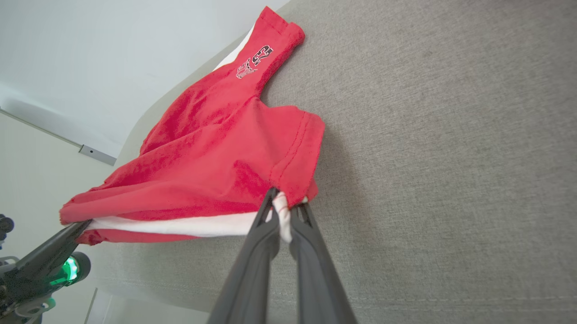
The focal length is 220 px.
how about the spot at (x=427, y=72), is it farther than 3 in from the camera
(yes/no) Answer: Yes
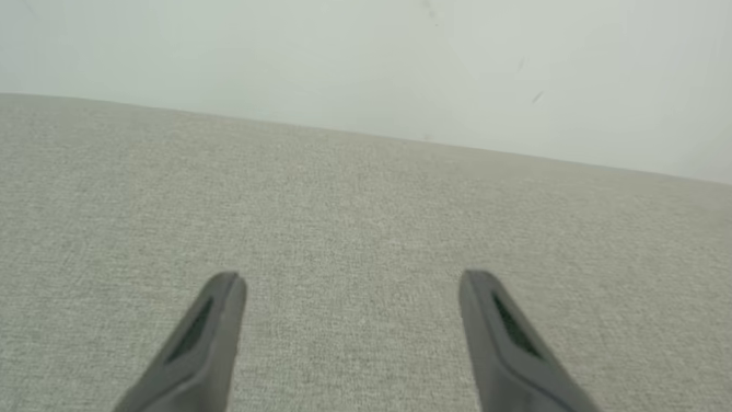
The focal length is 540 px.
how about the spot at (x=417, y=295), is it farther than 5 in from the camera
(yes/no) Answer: Yes
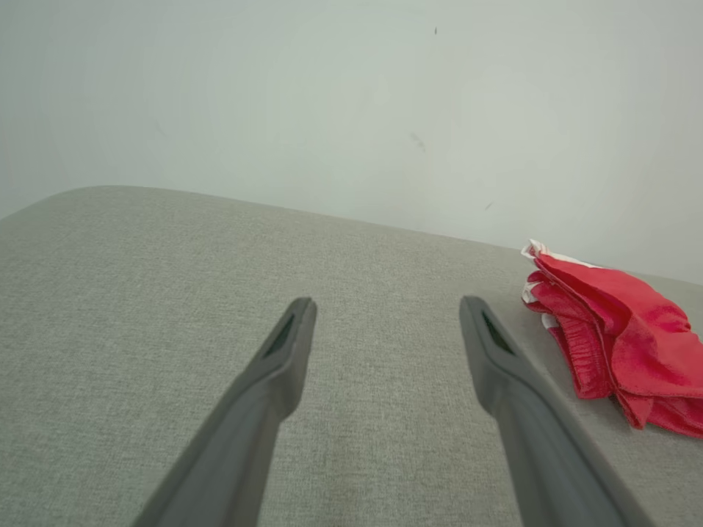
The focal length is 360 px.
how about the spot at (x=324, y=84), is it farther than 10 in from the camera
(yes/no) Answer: Yes
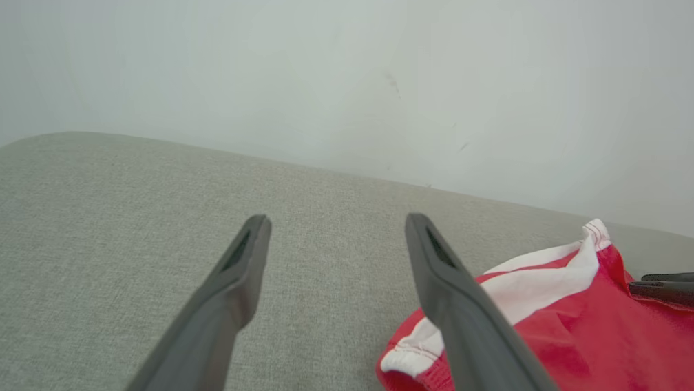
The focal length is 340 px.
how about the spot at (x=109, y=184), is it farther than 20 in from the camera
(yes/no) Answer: No
